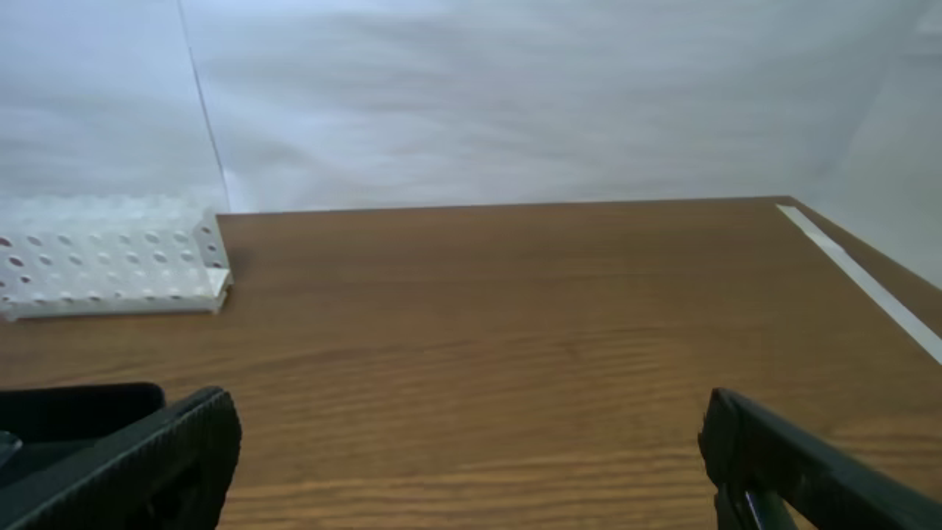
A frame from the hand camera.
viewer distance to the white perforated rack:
15.6 inches
